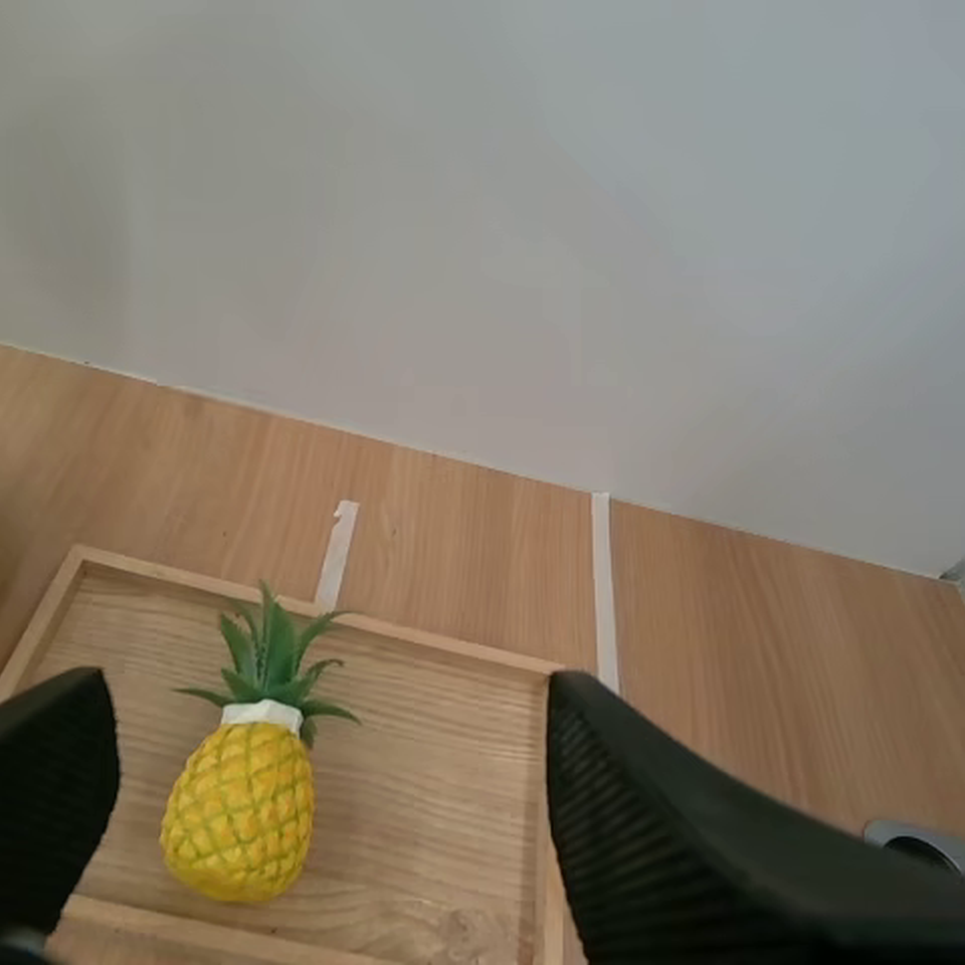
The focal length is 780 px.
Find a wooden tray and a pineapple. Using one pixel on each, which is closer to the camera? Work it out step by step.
Wooden tray: at (429, 863), depth ≈ 34.6 cm
Pineapple: at (242, 803), depth ≈ 28.9 cm
Depths: 28.9 < 34.6
Closer: pineapple
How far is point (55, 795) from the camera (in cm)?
9.7
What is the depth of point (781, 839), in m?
0.067
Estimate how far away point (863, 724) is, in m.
0.456
